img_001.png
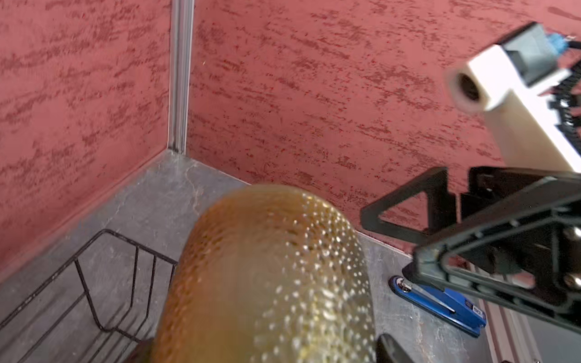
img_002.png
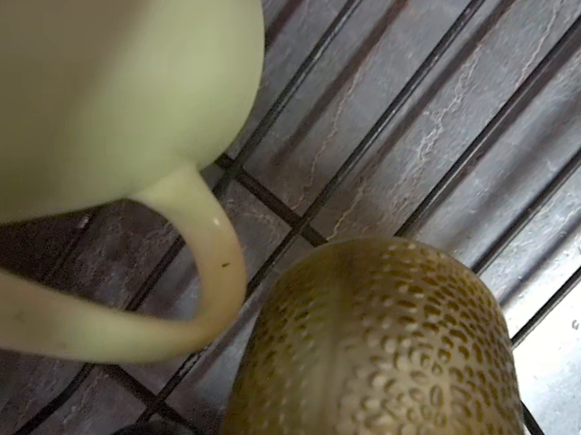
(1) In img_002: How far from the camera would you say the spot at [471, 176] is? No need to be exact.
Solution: approximately 14 cm
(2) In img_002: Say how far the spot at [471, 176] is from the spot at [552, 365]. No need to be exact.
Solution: approximately 8 cm
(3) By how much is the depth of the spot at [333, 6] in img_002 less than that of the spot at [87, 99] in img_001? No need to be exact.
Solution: 32 cm
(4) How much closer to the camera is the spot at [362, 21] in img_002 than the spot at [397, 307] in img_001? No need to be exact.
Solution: 42 cm
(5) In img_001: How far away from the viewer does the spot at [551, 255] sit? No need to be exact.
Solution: approximately 16 cm
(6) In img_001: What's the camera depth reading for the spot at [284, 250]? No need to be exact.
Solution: approximately 8 cm
